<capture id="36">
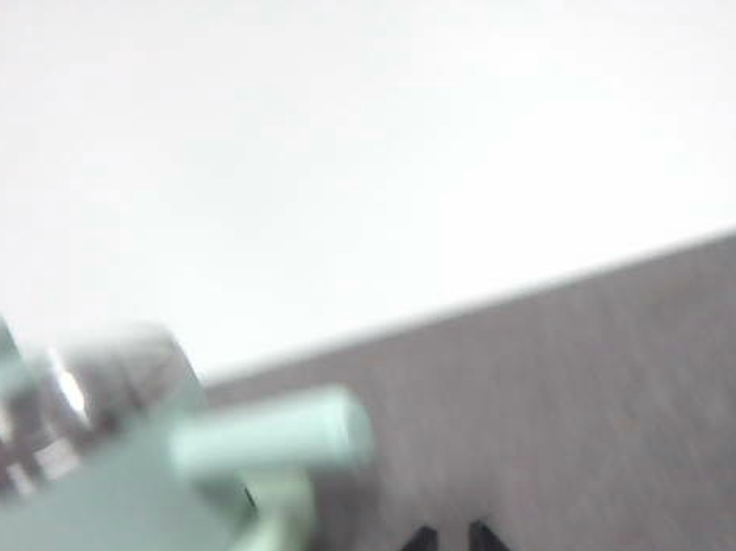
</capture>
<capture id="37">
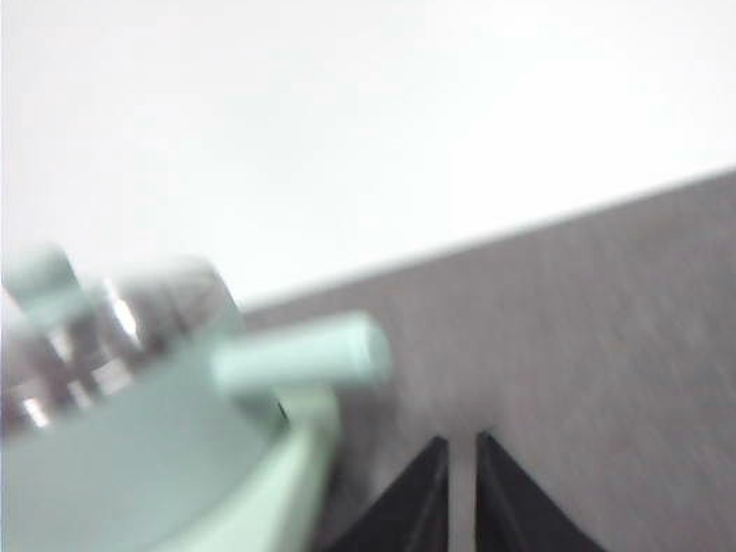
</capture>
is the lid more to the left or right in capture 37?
left

